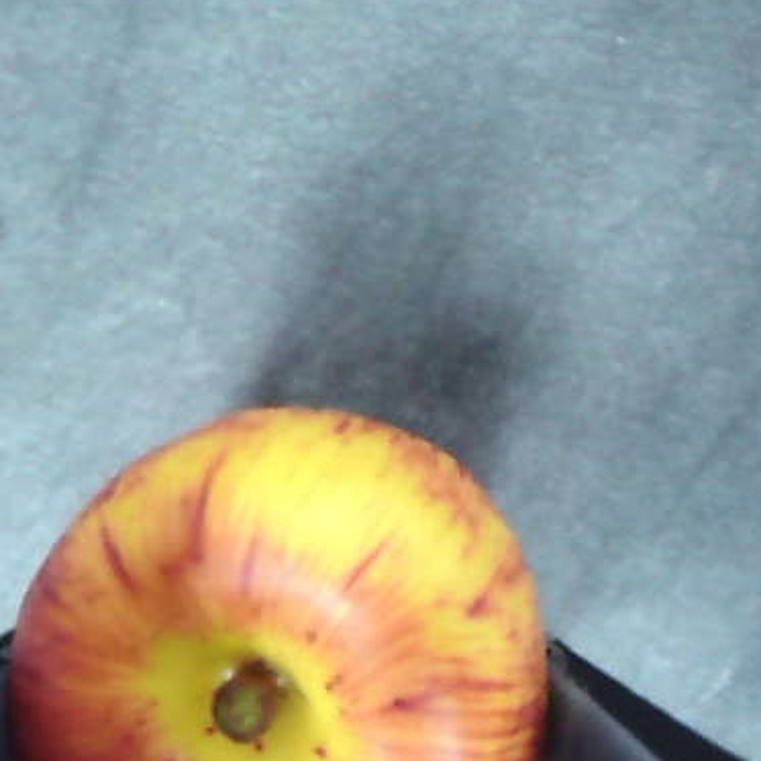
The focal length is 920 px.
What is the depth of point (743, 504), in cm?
15.9
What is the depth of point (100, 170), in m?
0.165
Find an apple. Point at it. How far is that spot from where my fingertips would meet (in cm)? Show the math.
Where the fingertips would meet: pixel (293, 651), depth ≈ 13.4 cm
Apple: pixel (280, 682), depth ≈ 10.5 cm
Ahead = object depth - fingertip depth = 10.5 - 13.4 = -2.9 cm
Right of the fingertips ≈ -0.1 cm
Down from the fingertips ≈ -0.2 cm
Straight-line distance = sqrt(ahead^2 + right^2 + down^2) = sqrt((-2.9)^2 + (-0.1)^2 + (-0.2)^2) = 2.9 cm
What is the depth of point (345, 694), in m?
0.101
